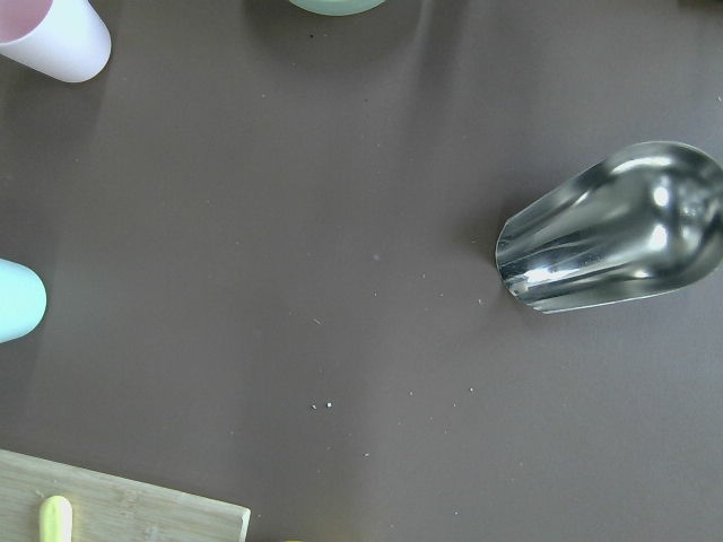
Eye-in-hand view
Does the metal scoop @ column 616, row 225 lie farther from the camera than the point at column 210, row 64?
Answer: no
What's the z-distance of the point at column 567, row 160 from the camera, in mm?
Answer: 379 mm.
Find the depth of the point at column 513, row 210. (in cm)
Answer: Roughly 37.9 cm from the viewpoint.
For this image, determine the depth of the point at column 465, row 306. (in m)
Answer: I'd say 0.376 m.
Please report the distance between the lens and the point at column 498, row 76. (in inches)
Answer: Approximately 15.2 in.
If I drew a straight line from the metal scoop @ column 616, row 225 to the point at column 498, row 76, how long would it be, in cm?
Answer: It's about 13.8 cm.
